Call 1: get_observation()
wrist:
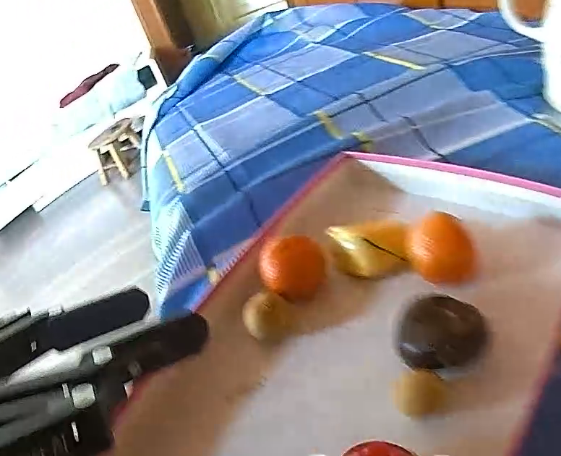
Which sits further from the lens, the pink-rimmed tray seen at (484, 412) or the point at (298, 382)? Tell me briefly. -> The point at (298, 382), by depth.
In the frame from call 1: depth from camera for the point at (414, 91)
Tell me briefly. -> Roughly 17.2 in.
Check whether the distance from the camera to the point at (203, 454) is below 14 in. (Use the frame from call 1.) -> yes
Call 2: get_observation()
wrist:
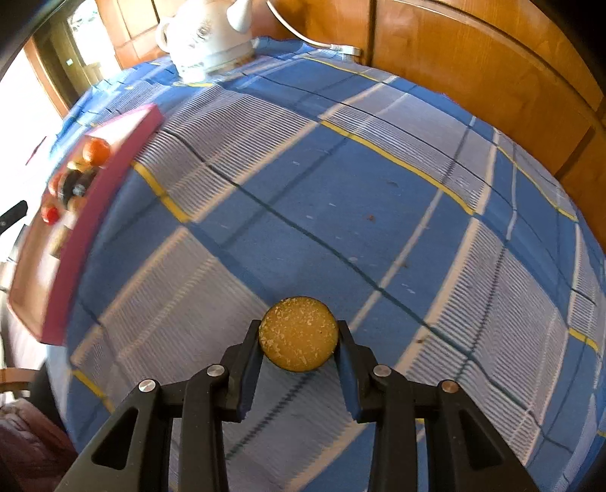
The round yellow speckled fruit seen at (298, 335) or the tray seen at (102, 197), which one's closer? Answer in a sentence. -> Pretty sure it's the round yellow speckled fruit.
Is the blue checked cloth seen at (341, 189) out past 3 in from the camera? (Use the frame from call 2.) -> yes
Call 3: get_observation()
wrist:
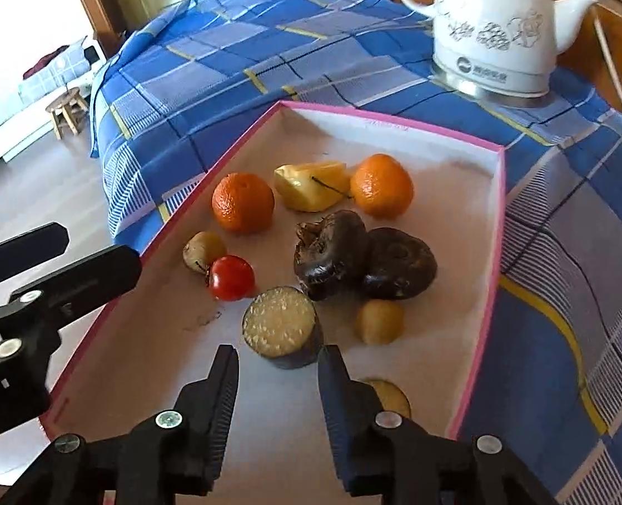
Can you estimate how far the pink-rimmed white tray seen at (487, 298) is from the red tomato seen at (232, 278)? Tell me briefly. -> ~5.2 in
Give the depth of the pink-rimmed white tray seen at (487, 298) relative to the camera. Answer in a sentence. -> The camera is 5.9 in from the pink-rimmed white tray seen at (487, 298).
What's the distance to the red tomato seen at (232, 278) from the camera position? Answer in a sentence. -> It's 7.1 in away.
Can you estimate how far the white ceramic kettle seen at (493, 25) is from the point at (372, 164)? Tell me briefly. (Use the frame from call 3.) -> About 8.8 in.
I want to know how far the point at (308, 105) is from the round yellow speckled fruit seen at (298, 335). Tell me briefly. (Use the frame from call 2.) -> Best guess: 9.1 in.
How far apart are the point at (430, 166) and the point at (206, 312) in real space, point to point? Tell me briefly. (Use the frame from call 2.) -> Close to 8.4 in.
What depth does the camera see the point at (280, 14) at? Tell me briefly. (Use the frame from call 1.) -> Close to 33.9 in.
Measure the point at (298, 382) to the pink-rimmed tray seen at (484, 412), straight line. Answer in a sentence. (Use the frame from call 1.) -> I'd say 3.9 in.
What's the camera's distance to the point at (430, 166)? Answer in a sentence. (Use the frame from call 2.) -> It's about 6.8 in away.
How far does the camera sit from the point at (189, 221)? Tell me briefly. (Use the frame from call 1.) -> Maybe 15.4 in.
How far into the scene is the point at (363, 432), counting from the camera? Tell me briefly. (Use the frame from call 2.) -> Maybe 4.0 in.
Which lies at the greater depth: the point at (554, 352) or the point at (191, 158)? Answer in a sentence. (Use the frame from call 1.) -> The point at (191, 158) sits farther back.
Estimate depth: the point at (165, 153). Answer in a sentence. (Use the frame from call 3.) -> I'd say 10.3 in.
